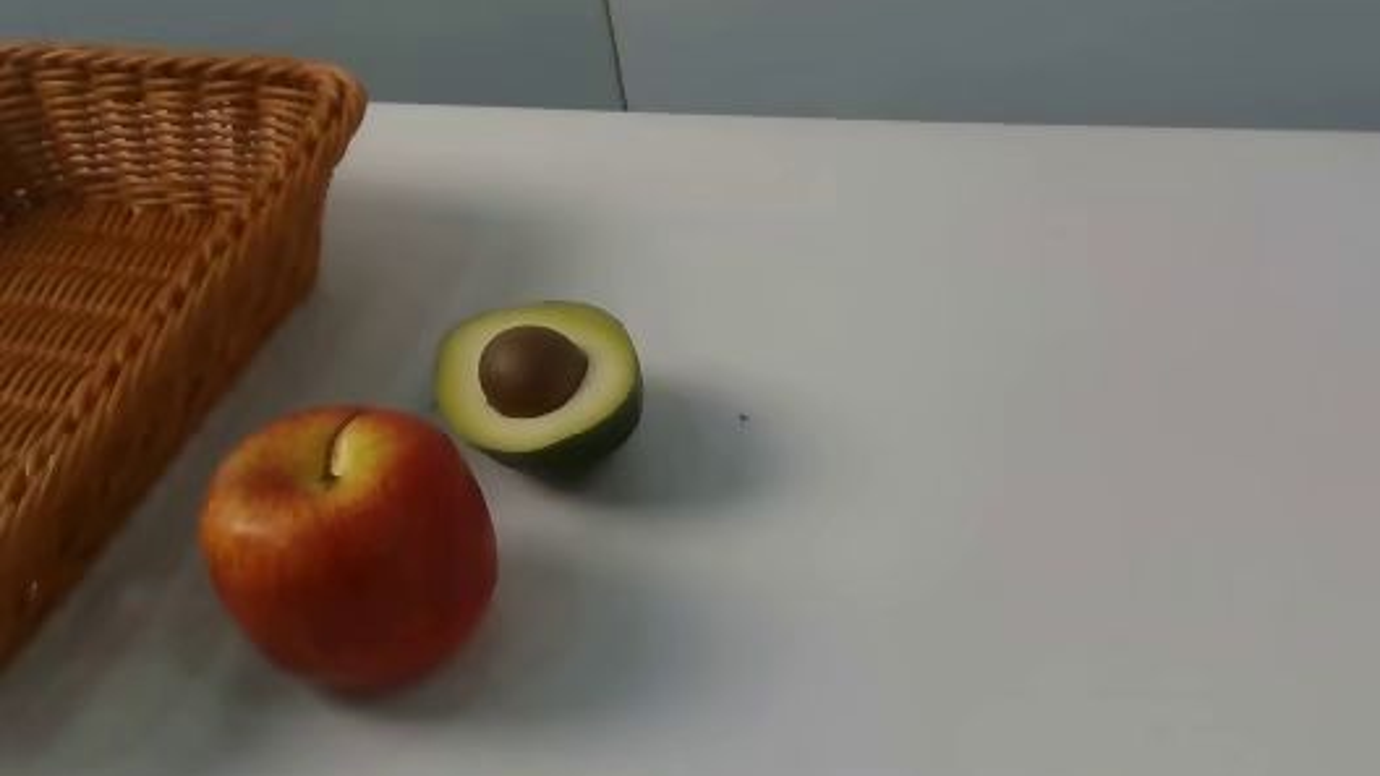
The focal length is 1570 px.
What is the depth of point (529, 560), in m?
0.507
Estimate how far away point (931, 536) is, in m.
0.503
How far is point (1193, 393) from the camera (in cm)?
53.7
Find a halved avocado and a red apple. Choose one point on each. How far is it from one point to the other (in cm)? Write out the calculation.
Halved avocado: at (539, 382), depth ≈ 49.8 cm
Red apple: at (351, 544), depth ≈ 42.7 cm
Offset in the image plane ≈ 6.4 cm
Depth offset = 49.8 - 42.7 = 7.1 cm
Straight-line distance = sqrt(offset in the image plane^2 + depth offset^2) = sqrt(6.4^2 + 7.1^2) = 9.6 cm
